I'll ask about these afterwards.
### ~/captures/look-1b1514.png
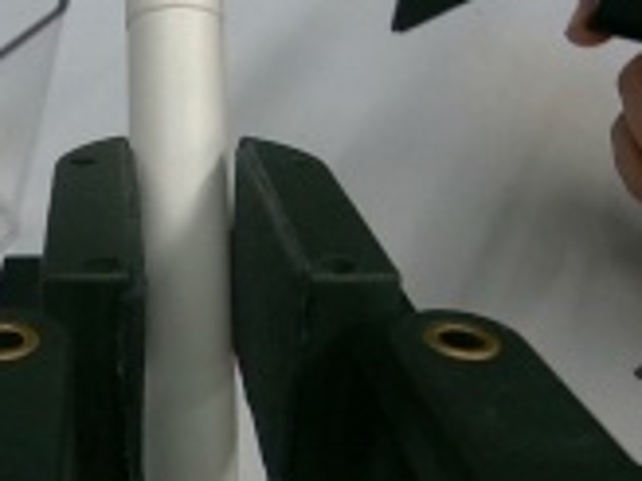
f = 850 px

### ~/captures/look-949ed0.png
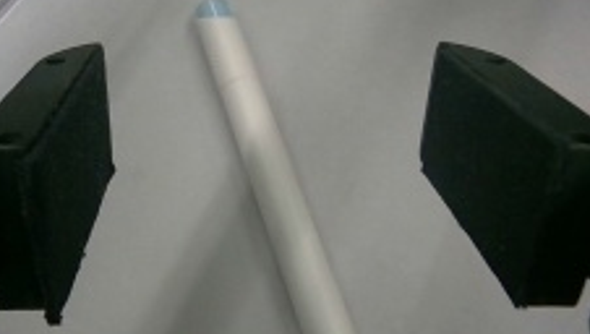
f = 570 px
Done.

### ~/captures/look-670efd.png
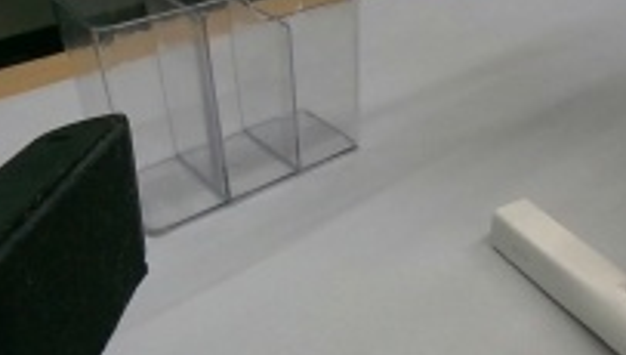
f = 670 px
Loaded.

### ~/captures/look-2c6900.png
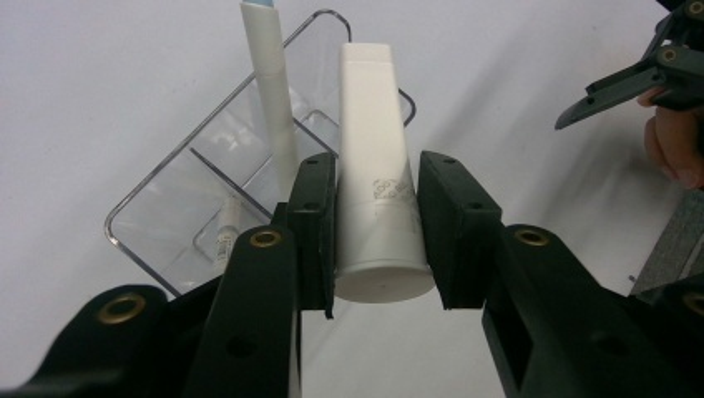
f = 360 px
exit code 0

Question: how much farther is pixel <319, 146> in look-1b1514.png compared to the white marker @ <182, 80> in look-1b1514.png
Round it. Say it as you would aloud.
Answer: twenty centimetres

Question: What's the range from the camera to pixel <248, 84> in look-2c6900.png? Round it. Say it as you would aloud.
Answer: fifteen centimetres

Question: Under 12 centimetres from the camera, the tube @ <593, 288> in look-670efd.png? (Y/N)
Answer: N

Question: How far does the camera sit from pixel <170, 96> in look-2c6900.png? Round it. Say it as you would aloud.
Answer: twenty-four centimetres

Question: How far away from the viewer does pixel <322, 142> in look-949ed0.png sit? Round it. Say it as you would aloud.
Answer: seventeen centimetres

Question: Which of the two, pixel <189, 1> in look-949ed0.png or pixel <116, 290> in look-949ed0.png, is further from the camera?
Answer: pixel <189, 1> in look-949ed0.png

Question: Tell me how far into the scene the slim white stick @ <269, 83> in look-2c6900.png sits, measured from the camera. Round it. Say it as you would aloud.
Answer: fourteen centimetres

